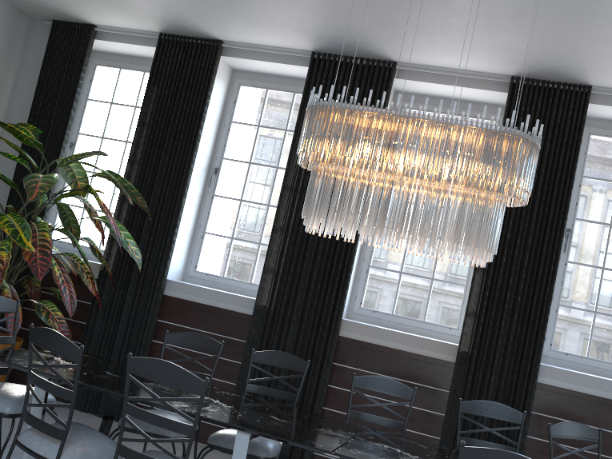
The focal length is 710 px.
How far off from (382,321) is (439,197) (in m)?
2.46

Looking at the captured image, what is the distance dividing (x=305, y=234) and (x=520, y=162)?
2.52 m

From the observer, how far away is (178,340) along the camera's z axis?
468 centimetres

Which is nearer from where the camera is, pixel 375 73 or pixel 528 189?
pixel 528 189

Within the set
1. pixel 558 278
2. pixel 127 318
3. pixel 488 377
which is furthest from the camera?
pixel 127 318

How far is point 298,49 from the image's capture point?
591 centimetres

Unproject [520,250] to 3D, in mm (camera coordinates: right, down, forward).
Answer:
(1583, 157, 5158)

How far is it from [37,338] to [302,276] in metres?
2.51

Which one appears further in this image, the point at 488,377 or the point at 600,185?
the point at 600,185

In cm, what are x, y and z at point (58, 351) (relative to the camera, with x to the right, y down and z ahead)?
(-113, 56, 333)

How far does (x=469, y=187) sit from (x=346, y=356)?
2440 millimetres

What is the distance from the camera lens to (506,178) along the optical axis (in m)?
3.39

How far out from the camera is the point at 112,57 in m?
6.95

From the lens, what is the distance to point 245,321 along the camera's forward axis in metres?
5.80

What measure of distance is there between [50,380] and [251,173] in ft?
9.96

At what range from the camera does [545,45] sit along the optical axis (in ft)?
15.2

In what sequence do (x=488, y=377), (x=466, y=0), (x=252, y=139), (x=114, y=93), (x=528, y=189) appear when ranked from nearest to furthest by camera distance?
1. (x=528, y=189)
2. (x=466, y=0)
3. (x=488, y=377)
4. (x=252, y=139)
5. (x=114, y=93)

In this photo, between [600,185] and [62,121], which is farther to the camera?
[62,121]

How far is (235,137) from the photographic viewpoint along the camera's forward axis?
254 inches

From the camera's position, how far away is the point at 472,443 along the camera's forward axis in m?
4.29

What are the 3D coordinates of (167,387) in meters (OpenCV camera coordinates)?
(-0.76, 0.87, 3.96)

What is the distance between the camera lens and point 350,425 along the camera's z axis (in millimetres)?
3974

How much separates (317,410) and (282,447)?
1.44 m
